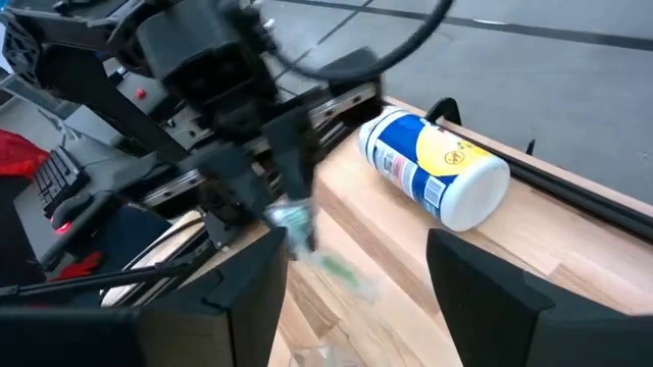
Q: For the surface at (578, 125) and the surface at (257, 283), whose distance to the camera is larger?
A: surface at (578, 125)
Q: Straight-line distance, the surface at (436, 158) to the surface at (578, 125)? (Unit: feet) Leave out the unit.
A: 4.7
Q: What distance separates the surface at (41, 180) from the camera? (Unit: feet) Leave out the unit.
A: 3.6
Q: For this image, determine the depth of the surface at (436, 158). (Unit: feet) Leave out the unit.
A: 1.4
